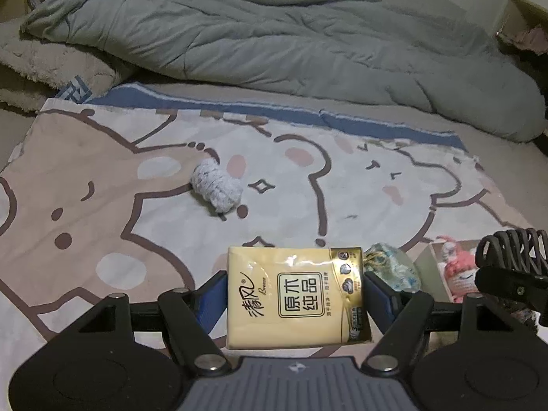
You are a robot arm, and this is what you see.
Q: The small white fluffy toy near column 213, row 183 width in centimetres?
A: 4.3
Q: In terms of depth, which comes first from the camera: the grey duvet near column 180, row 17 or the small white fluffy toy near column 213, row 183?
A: small white fluffy toy
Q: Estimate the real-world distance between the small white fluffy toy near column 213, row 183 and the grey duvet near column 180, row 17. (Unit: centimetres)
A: 47.0
